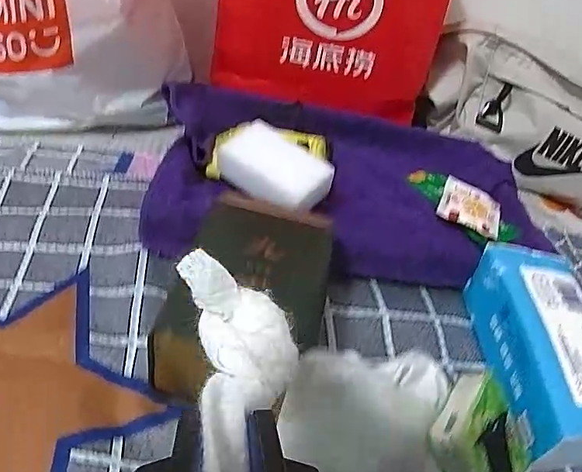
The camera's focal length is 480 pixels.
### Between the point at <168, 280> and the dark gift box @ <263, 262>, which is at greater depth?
The point at <168, 280>.

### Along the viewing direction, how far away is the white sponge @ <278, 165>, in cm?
About 35.9 cm.

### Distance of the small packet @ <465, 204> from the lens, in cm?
About 44.5 cm.

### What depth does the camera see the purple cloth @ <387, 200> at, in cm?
About 44.3 cm.

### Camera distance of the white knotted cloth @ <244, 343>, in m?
About 0.129 m.

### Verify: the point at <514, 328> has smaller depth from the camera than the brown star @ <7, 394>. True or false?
False.

